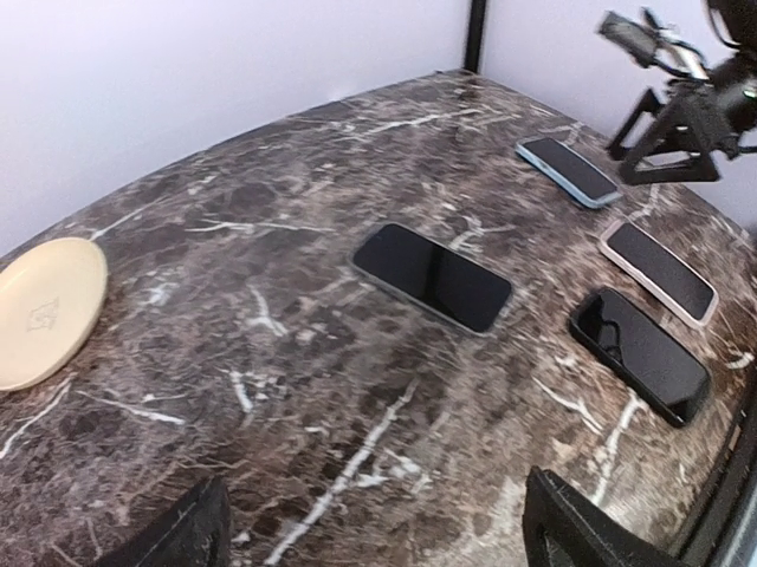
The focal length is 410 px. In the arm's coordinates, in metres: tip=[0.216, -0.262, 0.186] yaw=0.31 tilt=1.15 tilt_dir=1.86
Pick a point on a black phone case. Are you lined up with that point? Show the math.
Black phone case: at (593, 347)
Spot straight below the gripper: (369, 551)
Offset right in the image: about 0.198 m
Offset up in the image: about 0.148 m
Image right, in the arm's axes = (cos(yaw), sin(yaw)) = (cos(0.31), sin(0.31)) = (0.952, 0.305)
Image up, in the arm's axes = (-sin(yaw), cos(yaw)) = (-0.305, 0.952)
Move = offset right * image right + offset up * image up = 0.198 * (0.952, 0.305) + 0.148 * (-0.305, 0.952) = (0.143, 0.201) m
Target = tip + move = (0.216, -0.262) + (0.143, 0.201) = (0.359, -0.061) m
Length of the move = sqrt(0.143^2 + 0.201^2) = 0.247 m
Lined up (within 0.02 m)? 0.247 >= 0.02, so no
